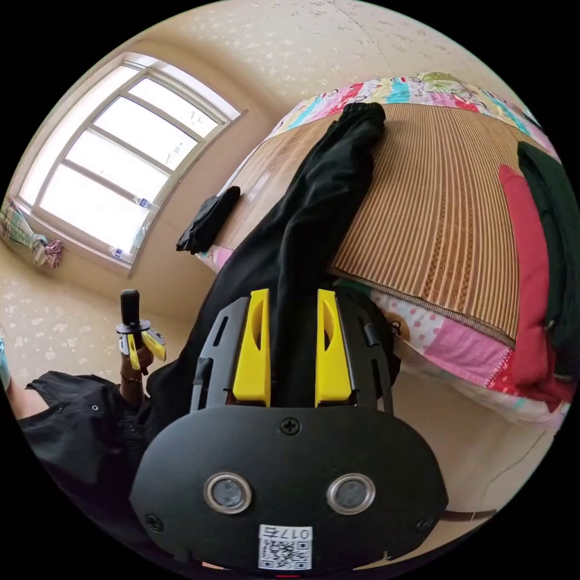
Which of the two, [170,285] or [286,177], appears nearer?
[286,177]

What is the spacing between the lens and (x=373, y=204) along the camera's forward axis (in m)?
0.296

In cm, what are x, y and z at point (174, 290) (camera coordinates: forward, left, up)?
(140.9, 112.7, 5.1)

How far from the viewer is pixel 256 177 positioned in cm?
71.2

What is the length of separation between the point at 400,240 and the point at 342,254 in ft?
0.355

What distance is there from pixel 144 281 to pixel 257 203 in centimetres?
135.9

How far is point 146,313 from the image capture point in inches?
49.19

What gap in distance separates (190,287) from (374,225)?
1.676 m

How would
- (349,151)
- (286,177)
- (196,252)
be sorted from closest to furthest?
1. (349,151)
2. (286,177)
3. (196,252)

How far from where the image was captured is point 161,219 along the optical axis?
1123mm

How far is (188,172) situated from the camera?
3.616ft

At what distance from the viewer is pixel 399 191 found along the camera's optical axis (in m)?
0.270

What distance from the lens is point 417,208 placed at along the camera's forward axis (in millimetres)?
241

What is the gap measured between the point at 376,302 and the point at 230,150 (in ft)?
6.129

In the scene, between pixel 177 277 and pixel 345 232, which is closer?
pixel 345 232

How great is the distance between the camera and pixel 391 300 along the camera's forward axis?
235 millimetres

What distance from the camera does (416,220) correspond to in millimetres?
234

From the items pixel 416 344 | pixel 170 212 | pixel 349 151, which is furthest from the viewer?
pixel 170 212

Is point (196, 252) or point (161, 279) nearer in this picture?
point (196, 252)

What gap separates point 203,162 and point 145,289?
126.9cm

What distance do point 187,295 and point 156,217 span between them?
799 mm

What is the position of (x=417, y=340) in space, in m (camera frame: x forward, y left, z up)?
(0.209, -0.191, -0.067)

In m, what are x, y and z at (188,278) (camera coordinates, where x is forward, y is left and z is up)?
(1.460, 0.988, 0.168)
